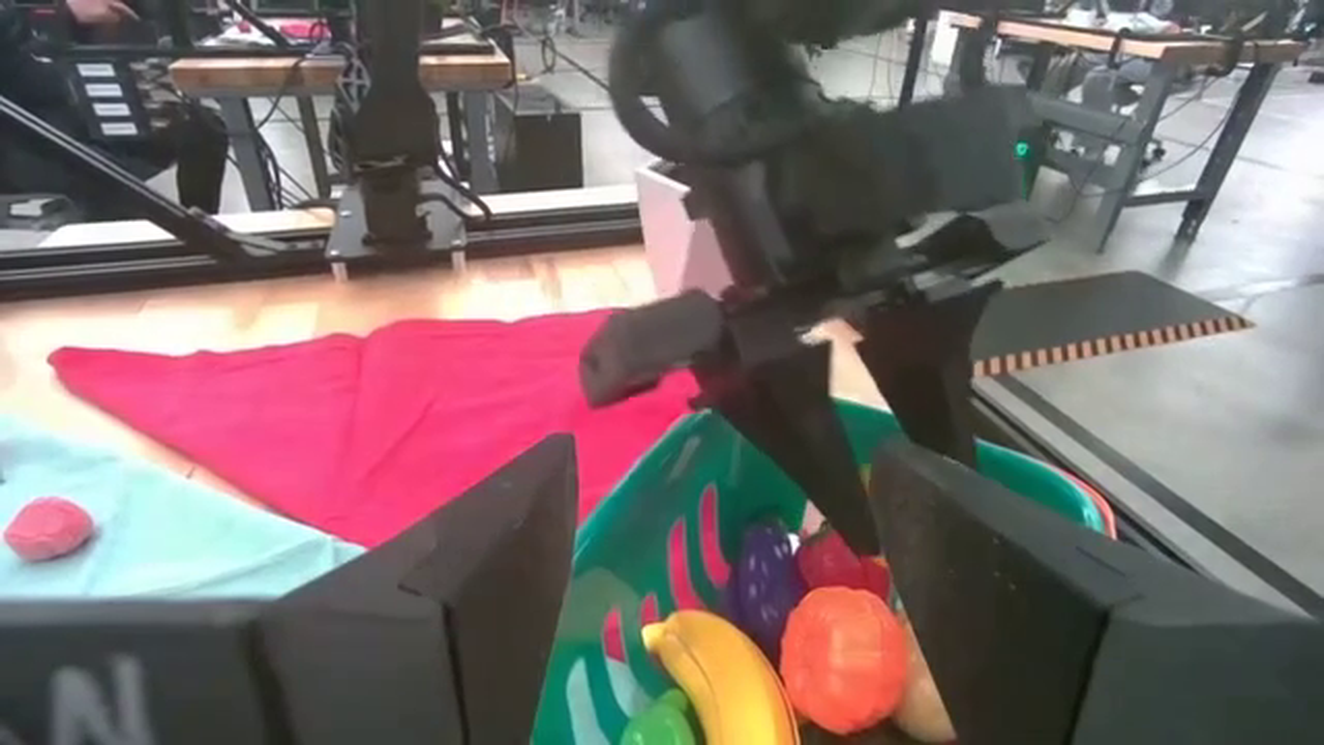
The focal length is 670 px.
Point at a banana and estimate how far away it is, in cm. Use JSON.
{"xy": [712, 673], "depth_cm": 25.7}
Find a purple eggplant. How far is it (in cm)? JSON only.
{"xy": [766, 572], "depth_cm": 30.0}
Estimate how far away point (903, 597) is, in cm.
9.6
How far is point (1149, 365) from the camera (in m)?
2.202
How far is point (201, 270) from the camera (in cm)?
59.1
